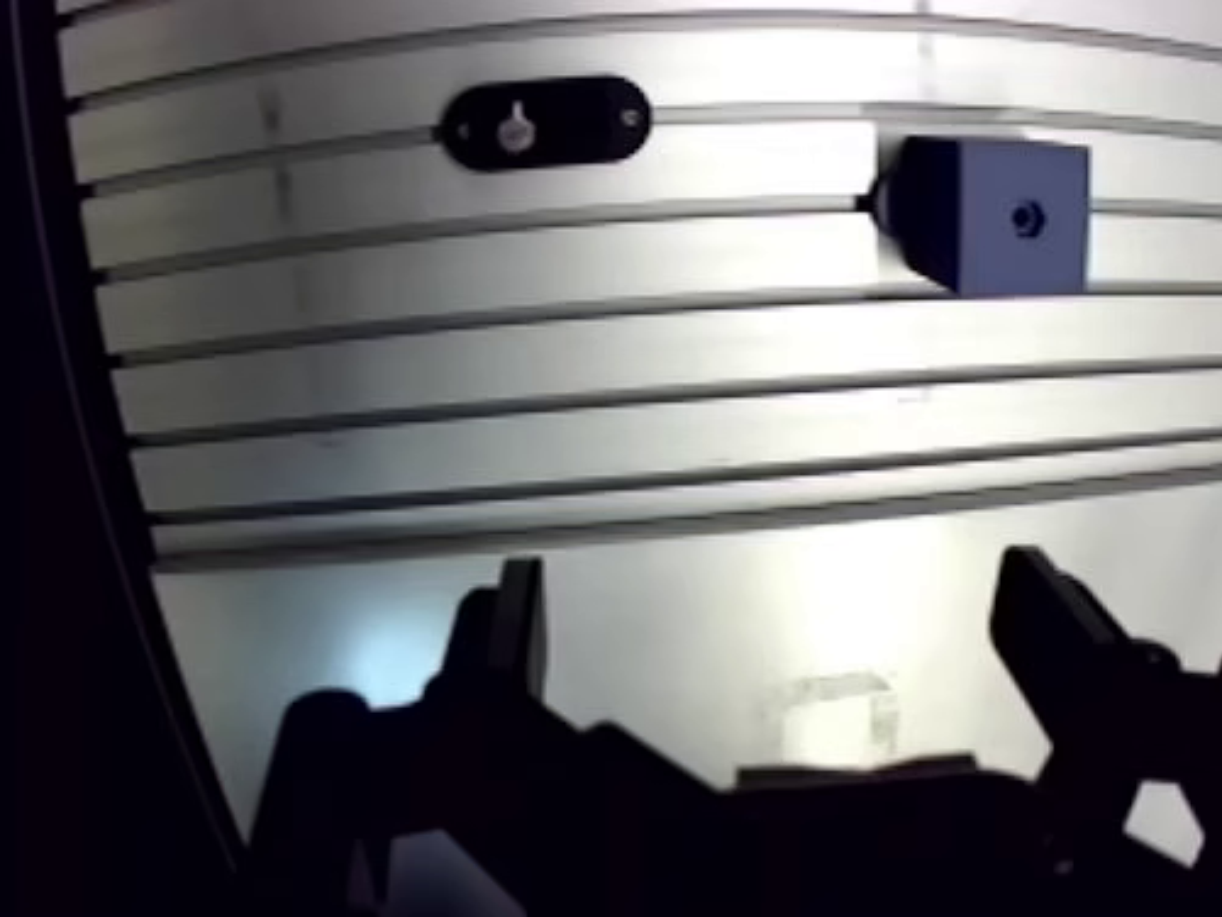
Q1. What distance separates the cube near (998, 215) from the camera?
A1. 40.9 cm

Q2. What distance separates the holder near (542, 125) from the camera?
A2. 44.0 cm

Q3. Estimate the physical length of the holder near (542, 125) from the picture.
A3. 10.9 cm

Q4. Using depth, how far is the cube near (998, 215) from the holder near (542, 125)?
A4. 22.6 cm

